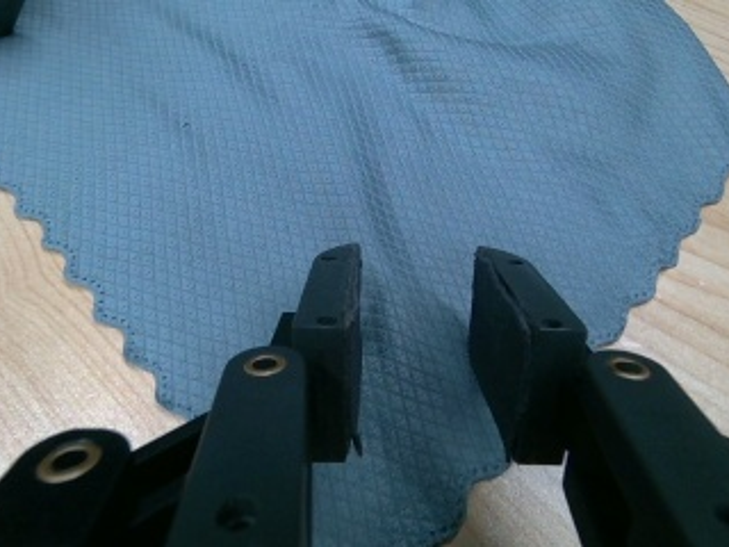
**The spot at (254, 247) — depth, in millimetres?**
111 millimetres.

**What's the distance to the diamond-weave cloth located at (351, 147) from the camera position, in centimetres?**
13.8 centimetres.

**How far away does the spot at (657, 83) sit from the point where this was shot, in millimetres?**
152 millimetres.

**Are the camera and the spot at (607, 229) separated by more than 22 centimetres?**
No.

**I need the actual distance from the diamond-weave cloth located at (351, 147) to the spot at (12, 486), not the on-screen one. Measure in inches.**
4.3 inches.

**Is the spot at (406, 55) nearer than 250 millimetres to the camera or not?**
Yes.

